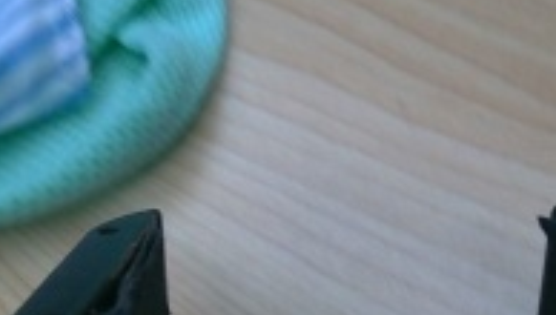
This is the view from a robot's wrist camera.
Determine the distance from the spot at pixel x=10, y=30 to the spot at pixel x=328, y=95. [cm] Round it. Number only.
8

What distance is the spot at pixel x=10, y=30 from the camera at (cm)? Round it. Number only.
15

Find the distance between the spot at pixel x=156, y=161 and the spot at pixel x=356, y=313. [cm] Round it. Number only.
6

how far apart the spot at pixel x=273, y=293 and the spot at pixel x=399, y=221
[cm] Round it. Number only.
3

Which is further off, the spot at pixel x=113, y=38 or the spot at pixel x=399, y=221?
spot at pixel x=113, y=38

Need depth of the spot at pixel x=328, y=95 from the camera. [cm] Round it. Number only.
16

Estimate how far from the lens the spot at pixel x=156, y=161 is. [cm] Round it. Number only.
15

